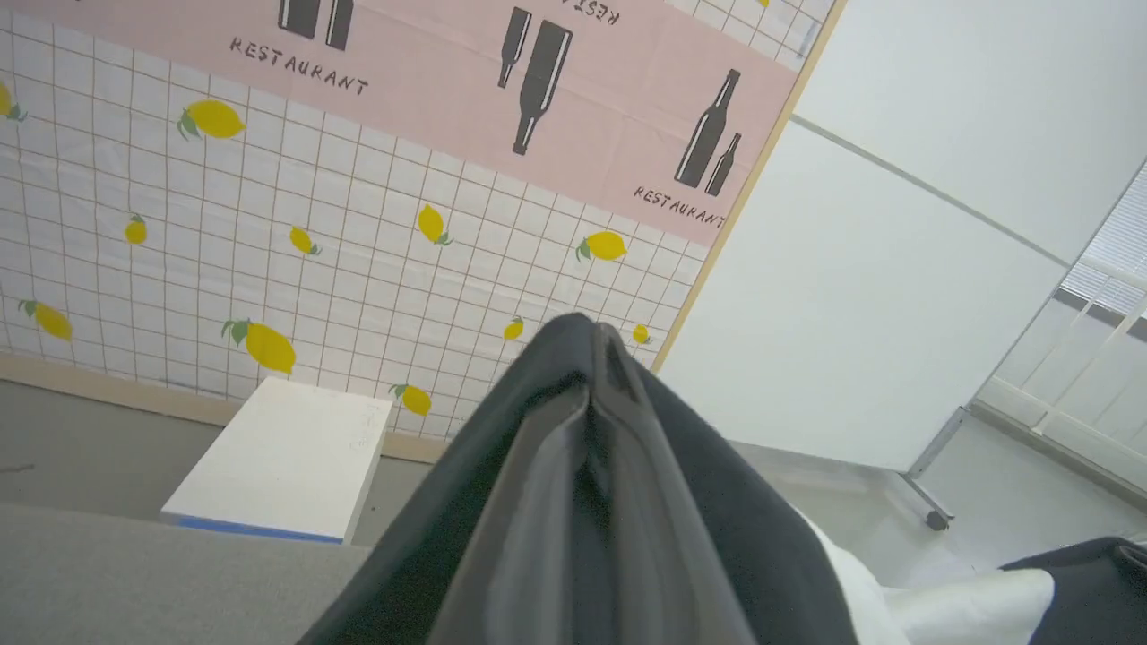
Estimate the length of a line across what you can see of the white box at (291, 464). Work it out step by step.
Physical size ≈ 22.3 cm
Edge pixels: (209, 447), (372, 481)
Apparent size = √((372 − 209)² + (481 − 447)²) = 167 px
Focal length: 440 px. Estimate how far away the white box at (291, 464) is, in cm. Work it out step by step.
Distance = focal length × physical size / apparent size = 440 × 22.3 / 167 = 58.8 cm
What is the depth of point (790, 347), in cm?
109.0
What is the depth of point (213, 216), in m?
0.62
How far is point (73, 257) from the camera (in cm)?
61.9
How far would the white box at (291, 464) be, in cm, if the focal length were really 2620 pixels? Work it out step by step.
Distance = focal length × physical size / apparent size = 2620 × 22.3 / 167 = 349.9 cm
